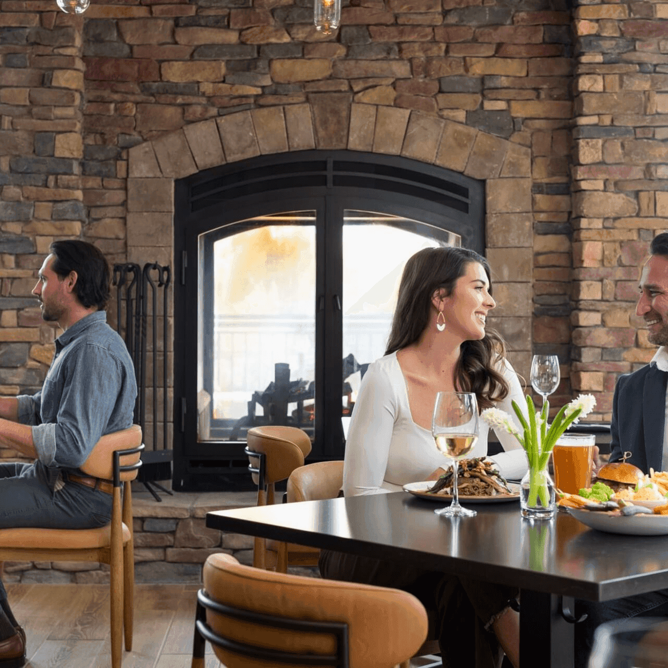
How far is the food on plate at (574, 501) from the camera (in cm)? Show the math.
Edges: (559, 499), (585, 502)
True size ~ 5.1 cm
Size in pixels = sqrt((585 - 559)**2 + (502 - 499)**2) = 26 px
Focal length ~ 930 px
Depth = focal length * true size / size in pixels = 930 * 5.1 / 26 = 182.4 cm
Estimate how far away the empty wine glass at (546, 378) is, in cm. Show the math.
Edges: (544, 354), (544, 402)
True size ~ 11.0 cm
Size in pixels = 402 - 354 = 48 px
Depth = focal length * true size / size in pixels = 930 * 11.0 / 48 = 213.1 cm
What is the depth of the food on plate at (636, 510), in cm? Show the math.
Edges: (621, 512), (651, 509)
True size ~ 5.5 cm
Size in pixels = sqrt((651 - 621)**2 + (512 - 509)**2) = 30 px
Depth = focal length * true size / size in pixels = 930 * 5.5 / 30 = 170.5 cm
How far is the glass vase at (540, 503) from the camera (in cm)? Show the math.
Edges: (546, 469), (546, 518)
True size ~ 9.7 cm
Size in pixels = 518 - 469 = 49 px
Depth = focal length * true size / size in pixels = 930 * 9.7 / 49 = 184.1 cm
